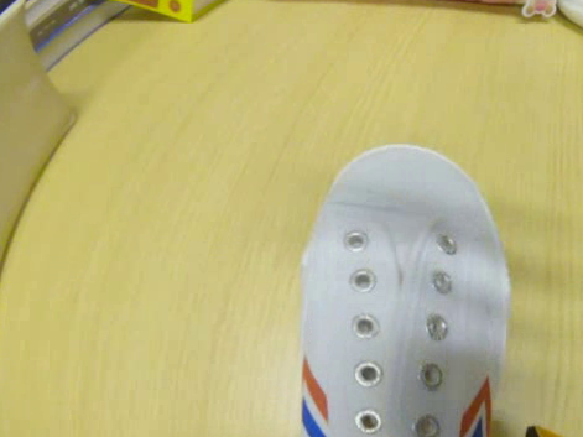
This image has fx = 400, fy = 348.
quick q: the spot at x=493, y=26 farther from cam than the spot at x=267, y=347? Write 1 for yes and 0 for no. 1
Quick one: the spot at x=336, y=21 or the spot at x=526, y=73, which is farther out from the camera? The spot at x=336, y=21
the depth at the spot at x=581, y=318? 15.4cm
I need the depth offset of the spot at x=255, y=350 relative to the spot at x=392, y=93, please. -6.4cm
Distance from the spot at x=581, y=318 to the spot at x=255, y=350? 17.0cm
